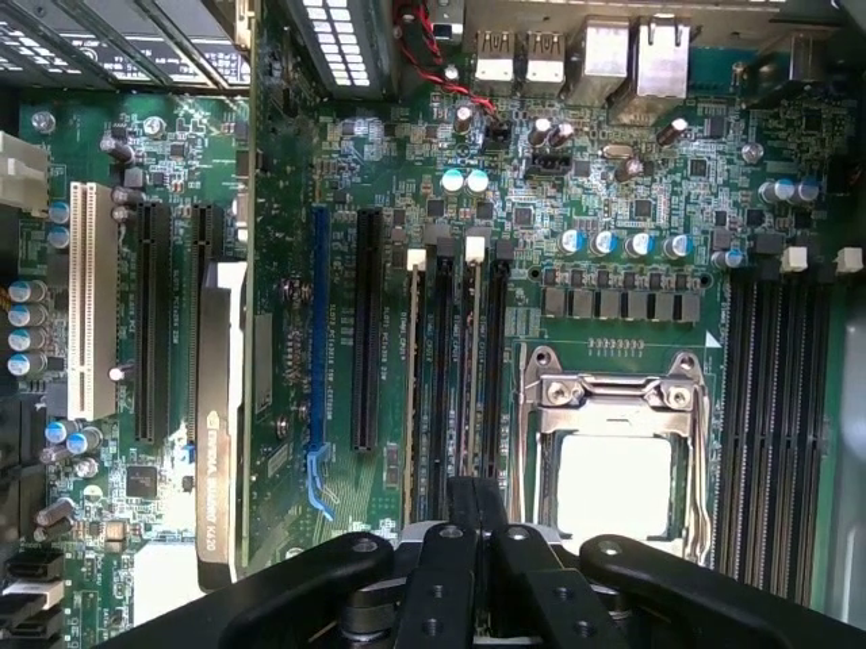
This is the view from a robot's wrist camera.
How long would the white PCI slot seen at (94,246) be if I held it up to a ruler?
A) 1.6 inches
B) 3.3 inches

B) 3.3 inches

